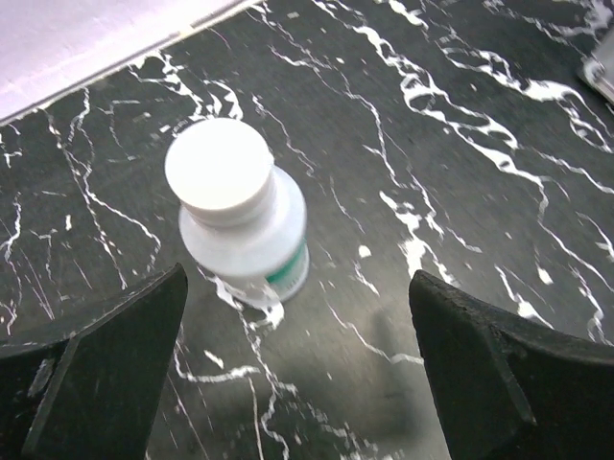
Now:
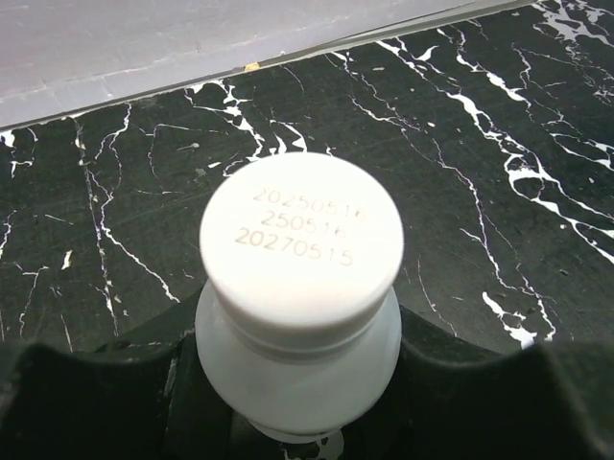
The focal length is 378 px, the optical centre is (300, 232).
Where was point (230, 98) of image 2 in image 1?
[169, 67]
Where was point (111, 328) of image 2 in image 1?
[112, 263]
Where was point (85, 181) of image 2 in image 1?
[66, 160]
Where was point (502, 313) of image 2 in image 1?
[395, 206]
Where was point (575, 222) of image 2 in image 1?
[456, 125]
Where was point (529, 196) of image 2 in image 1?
[420, 110]
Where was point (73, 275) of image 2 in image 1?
[75, 232]
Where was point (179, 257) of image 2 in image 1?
[151, 205]
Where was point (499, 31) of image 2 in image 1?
out of view
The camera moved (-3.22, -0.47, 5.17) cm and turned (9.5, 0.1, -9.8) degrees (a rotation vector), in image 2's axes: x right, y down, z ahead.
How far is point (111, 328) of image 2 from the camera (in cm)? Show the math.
In image 1: (112, 263)
Lens distortion: small
With the camera's turn undone = (112, 263) rotated by (-9.5, -0.1, 9.8) degrees = (99, 294)
Shift in y = 294 − 328 = -34 px
Pixels from centre = 294 − 232 = 62 px
Depth = (focal length × move down − pixels from centre × move ahead) ÷ shift = (378 × (-0.47) − 62 × 5.17) ÷ (-34) = (-177.66 − 320.54) ÷ (-34) = -498.2 ÷ (-34) = 14.7 cm
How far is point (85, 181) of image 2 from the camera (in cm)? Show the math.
In image 1: (66, 160)
Lens distortion: small
With the camera's turn undone = (66, 160) rotated by (-9.5, -0.1, 9.8) degrees = (81, 186)
Shift in y = 186 − 181 = 5 px, too small to triangulate
Depth by eye ≈ 17.8 cm
